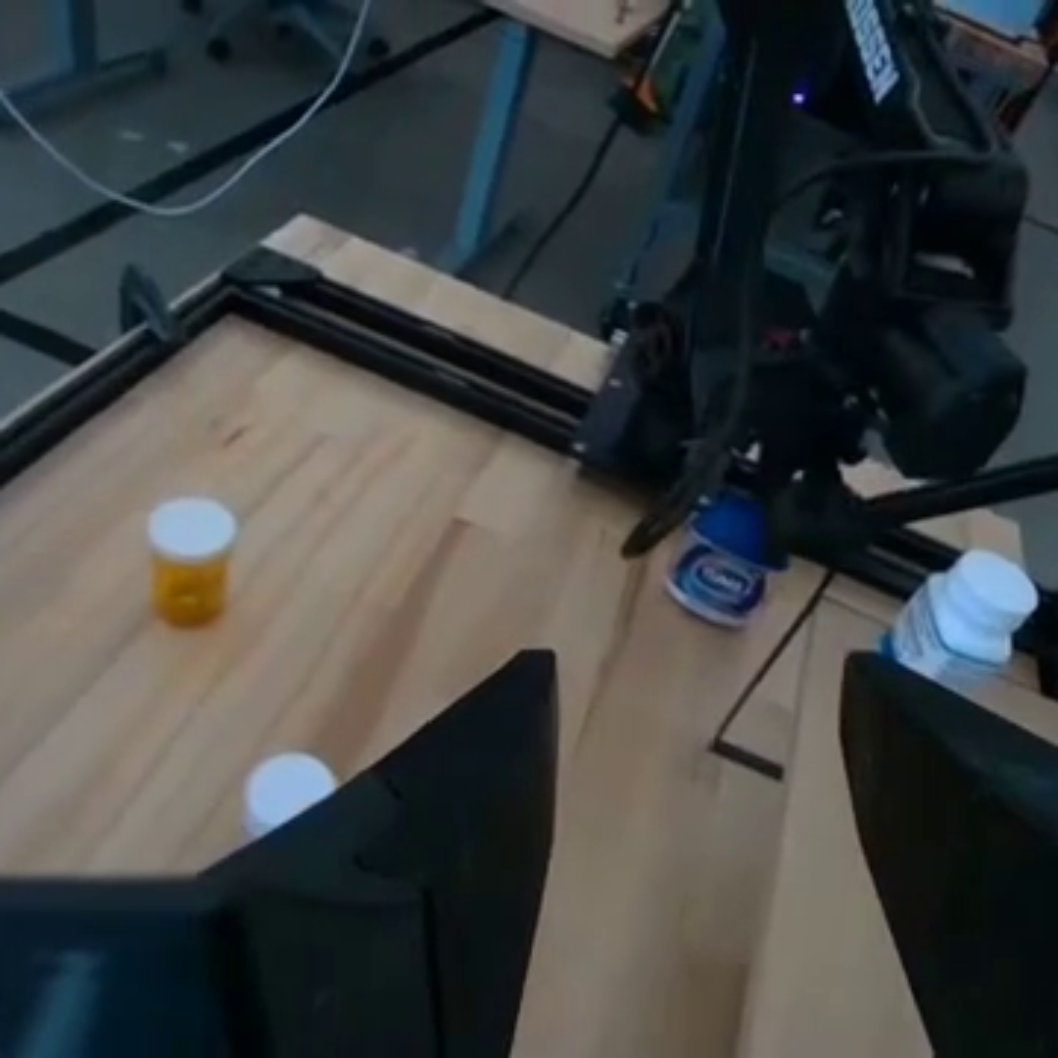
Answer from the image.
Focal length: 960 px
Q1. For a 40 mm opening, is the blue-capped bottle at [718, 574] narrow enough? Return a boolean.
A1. False

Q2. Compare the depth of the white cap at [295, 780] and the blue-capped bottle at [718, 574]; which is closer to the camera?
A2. The white cap.

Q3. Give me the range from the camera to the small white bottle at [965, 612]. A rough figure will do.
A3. 439 mm.

